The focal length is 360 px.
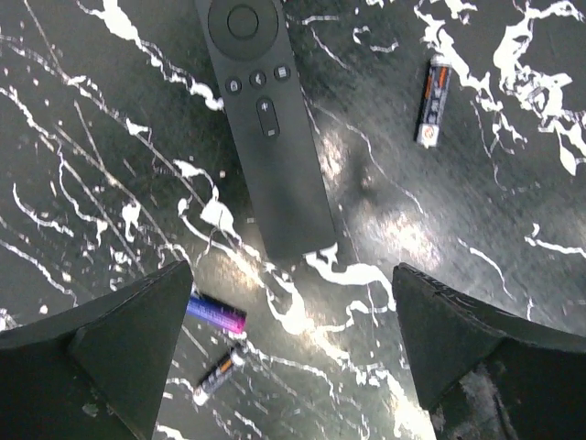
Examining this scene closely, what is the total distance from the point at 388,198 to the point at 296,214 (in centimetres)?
5.2

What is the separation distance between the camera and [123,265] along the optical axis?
20.4 centimetres

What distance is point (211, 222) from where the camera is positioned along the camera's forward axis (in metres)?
0.198

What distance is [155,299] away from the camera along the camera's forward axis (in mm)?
112

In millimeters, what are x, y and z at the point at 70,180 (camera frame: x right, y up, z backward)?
(-121, 23, -192)

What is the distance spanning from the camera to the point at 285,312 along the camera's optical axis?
8.35 inches

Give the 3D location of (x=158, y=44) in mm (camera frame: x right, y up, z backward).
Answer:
(-67, 89, -175)

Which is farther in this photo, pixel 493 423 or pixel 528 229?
pixel 528 229

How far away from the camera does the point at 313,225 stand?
193 millimetres

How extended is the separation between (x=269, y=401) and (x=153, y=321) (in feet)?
0.482

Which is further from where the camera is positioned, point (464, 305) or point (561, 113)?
point (561, 113)

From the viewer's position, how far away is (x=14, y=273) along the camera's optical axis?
0.205m

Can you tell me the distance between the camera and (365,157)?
0.190 metres

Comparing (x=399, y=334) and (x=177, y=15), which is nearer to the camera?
(x=177, y=15)

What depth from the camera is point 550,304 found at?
212 millimetres

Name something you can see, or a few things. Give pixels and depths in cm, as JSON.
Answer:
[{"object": "black remote control", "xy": [270, 128], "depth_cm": 17.4}, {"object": "blue-purple battery", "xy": [217, 314], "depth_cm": 20.4}, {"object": "dark-and-orange battery", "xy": [432, 90], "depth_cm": 17.4}]

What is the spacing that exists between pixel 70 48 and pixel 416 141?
18.1 cm

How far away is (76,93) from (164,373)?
14.8 cm
